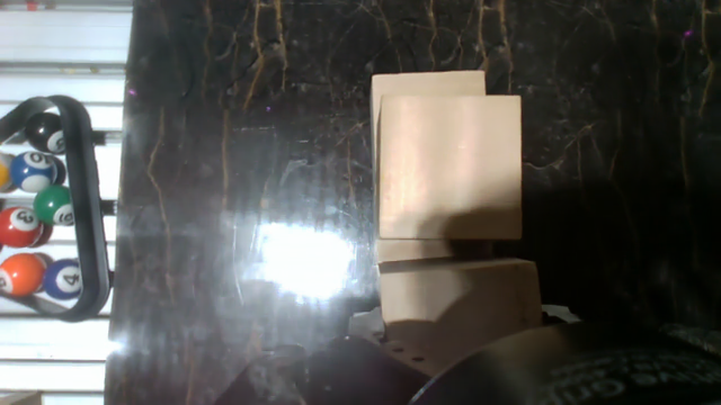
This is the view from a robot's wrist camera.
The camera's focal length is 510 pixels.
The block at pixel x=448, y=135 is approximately 6 cm in width.
